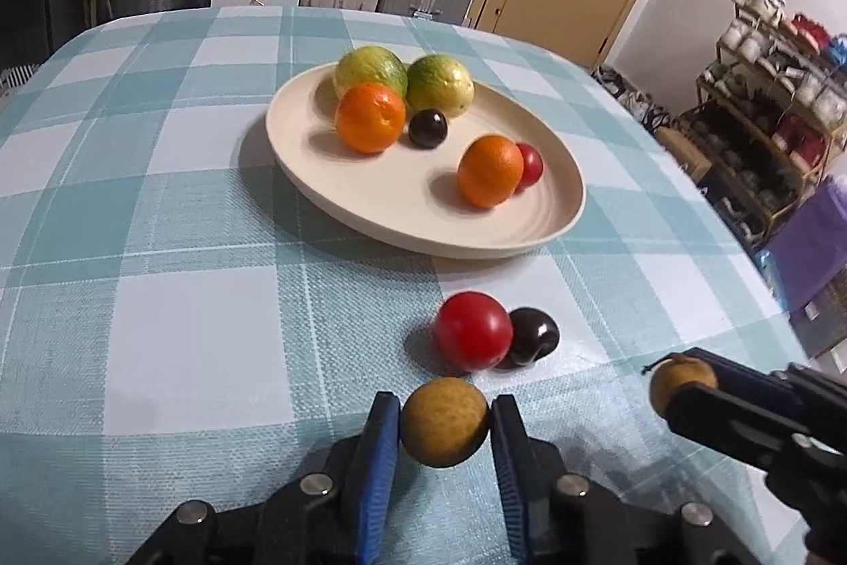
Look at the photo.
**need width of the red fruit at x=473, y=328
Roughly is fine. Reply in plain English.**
About 28 mm across.

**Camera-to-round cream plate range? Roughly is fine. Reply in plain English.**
Approximately 213 mm.

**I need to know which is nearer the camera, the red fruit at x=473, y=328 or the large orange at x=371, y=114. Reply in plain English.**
The red fruit is the nearer one.

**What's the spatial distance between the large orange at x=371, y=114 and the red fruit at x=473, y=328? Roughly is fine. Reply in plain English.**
Around 129 mm, point to point.

